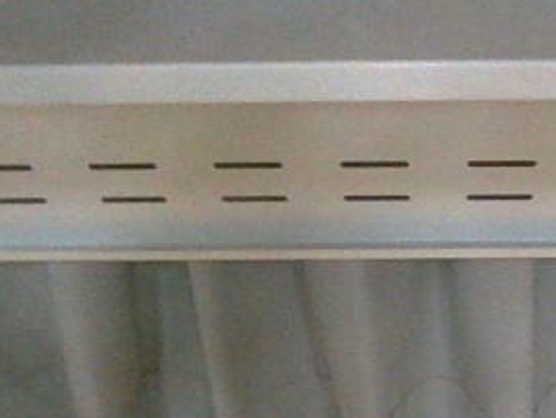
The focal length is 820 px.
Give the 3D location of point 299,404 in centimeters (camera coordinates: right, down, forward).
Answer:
(2.2, 19.1, 79.5)

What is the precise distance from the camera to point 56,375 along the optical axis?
2.795 ft

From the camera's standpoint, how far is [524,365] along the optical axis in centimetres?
73.0

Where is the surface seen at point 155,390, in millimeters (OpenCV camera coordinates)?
(-117, 176, 813)

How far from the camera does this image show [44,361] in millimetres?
861

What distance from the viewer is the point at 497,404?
746 millimetres

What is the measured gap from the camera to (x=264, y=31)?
0.435m

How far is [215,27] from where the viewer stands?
44.2cm

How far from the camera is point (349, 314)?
0.727 meters

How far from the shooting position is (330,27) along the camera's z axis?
43.2 centimetres

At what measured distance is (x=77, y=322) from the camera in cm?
77.3
